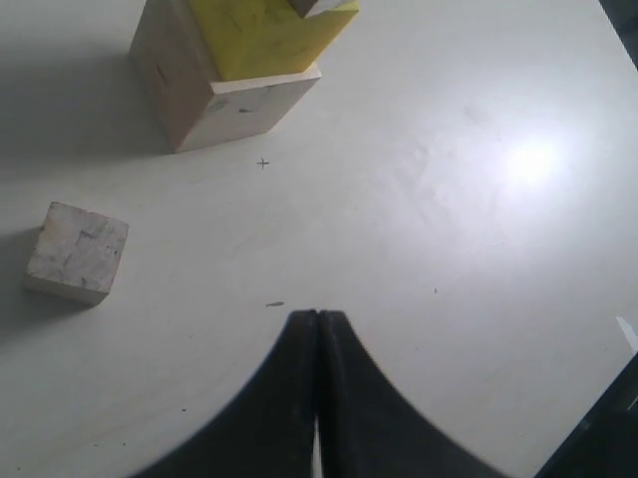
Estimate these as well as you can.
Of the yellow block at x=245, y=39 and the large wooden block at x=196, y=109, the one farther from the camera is the large wooden block.
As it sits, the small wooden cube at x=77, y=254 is 1.6in tall.
